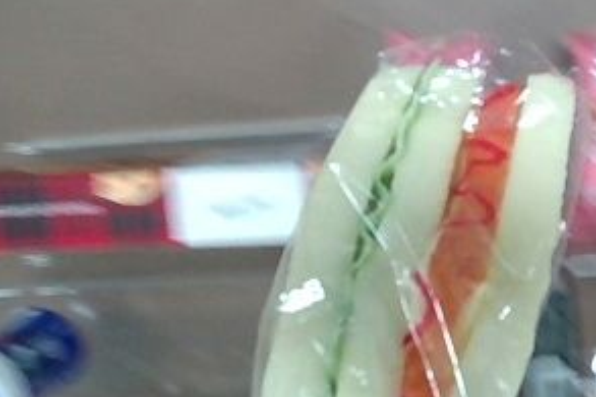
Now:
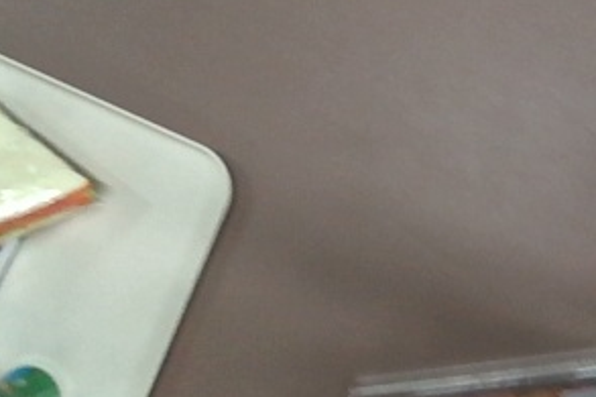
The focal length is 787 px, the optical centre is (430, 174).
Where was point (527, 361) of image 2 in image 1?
[209, 126]
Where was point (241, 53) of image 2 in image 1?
out of view
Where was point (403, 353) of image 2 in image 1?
[82, 111]
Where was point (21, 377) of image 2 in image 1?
out of view
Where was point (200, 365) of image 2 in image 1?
out of view
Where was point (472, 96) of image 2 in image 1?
out of view
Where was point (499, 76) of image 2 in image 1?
out of view
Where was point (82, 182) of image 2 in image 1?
out of view
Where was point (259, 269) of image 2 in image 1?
out of view
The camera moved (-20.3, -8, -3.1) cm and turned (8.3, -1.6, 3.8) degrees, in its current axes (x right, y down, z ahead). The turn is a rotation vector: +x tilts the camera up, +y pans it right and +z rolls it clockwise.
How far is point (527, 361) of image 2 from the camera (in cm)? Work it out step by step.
Match in image 1: (209, 126)
Lens distortion: small
Without the rotation = (209, 126) rotated by (-8.3, 1.6, -3.8) degrees = (233, 254)
Parallax in x = 233 - 527 = -294 px
Pixels from centre = 233 - 430 = -197 px
Depth = (focal length * move right - pixels from centre * move ahead) / parallax = (787 * (-20.3) - (-197) * (-3.1)) / (-294) = (-15976.1 - 610.7) / (-294) = -16586.8 / (-294) = 56.4 cm
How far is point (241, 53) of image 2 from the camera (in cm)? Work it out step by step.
Match in image 1: out of view, so can't triangulate
Depth by eye ~ 58.5 cm
